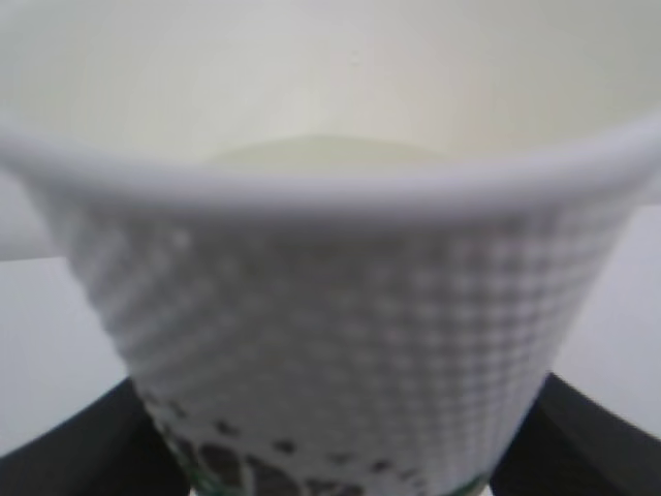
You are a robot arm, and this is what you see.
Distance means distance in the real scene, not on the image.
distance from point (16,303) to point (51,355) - 0.054 m
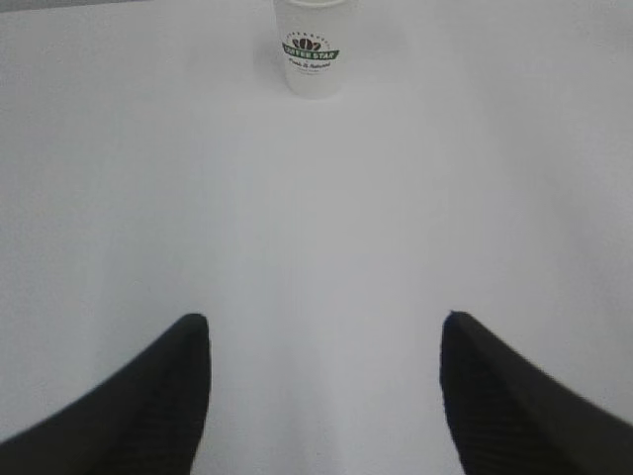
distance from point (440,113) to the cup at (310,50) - 0.146 m
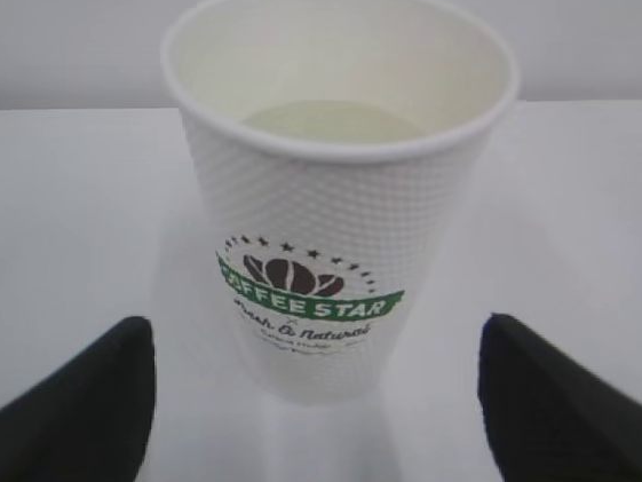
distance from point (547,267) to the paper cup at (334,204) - 0.166 m
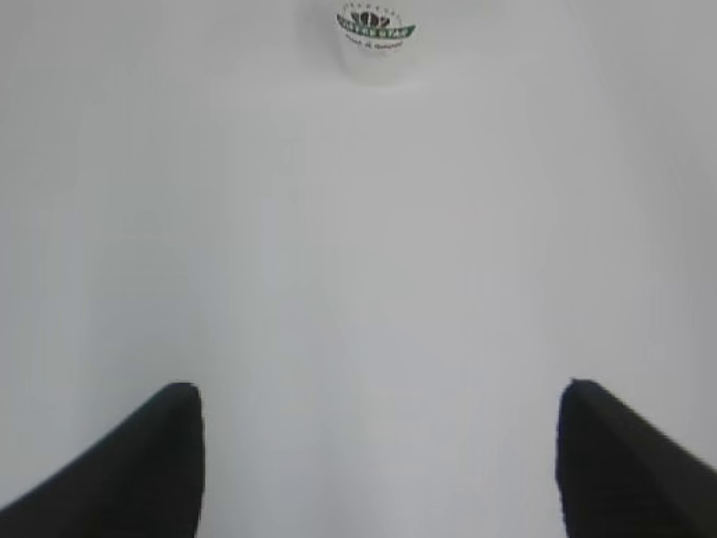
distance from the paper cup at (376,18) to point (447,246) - 0.151 m
